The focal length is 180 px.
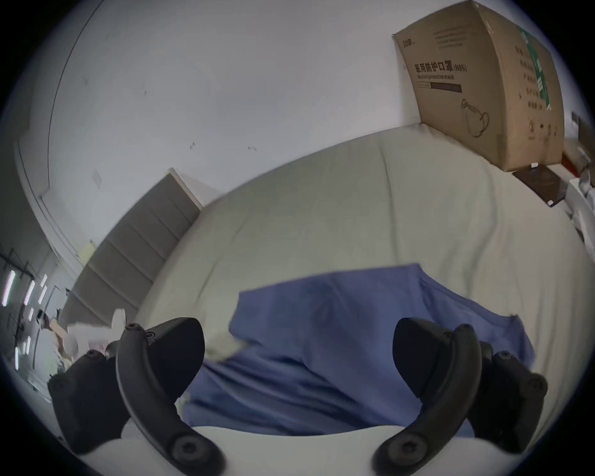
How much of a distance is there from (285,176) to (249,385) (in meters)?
0.761

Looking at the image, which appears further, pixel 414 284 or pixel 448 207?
pixel 448 207

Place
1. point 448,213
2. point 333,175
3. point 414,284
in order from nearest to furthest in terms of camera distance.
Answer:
point 414,284, point 448,213, point 333,175

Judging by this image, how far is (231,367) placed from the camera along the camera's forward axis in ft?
0.834

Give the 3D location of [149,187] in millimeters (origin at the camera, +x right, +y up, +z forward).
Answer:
(-1230, 421, 1120)

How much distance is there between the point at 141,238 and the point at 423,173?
122.1 centimetres

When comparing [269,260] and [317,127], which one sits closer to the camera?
[269,260]

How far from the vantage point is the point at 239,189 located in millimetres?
995

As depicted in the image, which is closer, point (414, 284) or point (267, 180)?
point (414, 284)

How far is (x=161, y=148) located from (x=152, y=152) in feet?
0.335

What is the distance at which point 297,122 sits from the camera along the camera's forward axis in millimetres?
783

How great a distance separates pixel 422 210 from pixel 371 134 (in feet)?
2.137

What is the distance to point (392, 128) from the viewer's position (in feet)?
2.338

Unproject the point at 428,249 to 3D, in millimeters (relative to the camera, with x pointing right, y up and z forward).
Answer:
(221, -19, 250)

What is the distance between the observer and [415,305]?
205mm

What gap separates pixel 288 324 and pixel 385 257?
0.200 meters

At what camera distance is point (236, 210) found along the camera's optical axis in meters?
0.764

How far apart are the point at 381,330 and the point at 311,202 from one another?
1.276ft

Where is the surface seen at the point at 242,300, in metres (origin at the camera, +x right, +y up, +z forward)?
(-0.120, -0.136, 0.362)

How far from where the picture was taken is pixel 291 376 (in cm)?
21.2

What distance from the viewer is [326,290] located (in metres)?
0.293

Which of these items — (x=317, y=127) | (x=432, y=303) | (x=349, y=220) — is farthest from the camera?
(x=317, y=127)

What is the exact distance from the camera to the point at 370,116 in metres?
0.708
